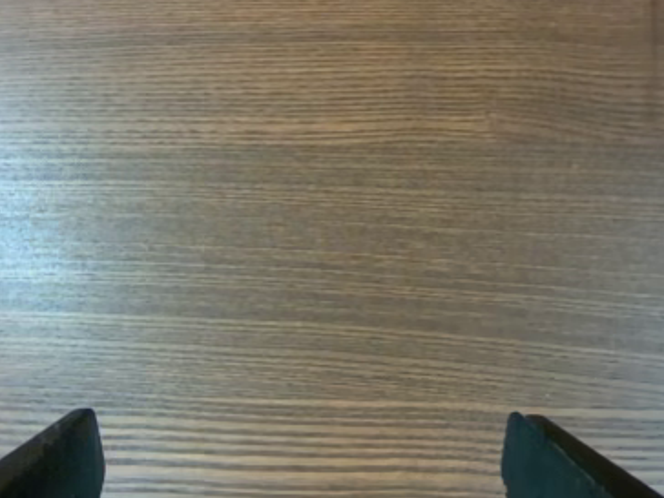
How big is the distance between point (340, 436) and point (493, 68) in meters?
0.184

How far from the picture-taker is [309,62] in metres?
0.282

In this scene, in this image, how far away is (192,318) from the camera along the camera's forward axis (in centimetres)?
27.6

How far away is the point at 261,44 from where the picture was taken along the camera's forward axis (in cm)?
28.4

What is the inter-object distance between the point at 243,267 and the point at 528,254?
13.0cm

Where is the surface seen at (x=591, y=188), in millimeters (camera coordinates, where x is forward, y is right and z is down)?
(270, 118, -27)

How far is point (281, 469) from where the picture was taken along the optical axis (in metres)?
0.268

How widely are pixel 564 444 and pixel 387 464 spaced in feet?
0.648

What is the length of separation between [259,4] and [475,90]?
11.3 centimetres

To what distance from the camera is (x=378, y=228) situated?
27.4 cm

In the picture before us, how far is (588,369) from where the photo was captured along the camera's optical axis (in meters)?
0.264

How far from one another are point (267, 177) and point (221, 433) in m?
0.119

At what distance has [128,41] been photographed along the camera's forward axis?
288 millimetres

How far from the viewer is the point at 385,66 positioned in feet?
0.918

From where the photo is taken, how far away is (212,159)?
28.1cm

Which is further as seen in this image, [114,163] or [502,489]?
[114,163]

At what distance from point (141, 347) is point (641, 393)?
22.4cm

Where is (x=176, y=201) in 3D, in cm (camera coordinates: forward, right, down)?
(28.0, -7.5, -2.3)

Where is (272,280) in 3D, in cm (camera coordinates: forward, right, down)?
(27.5, -2.8, 1.4)
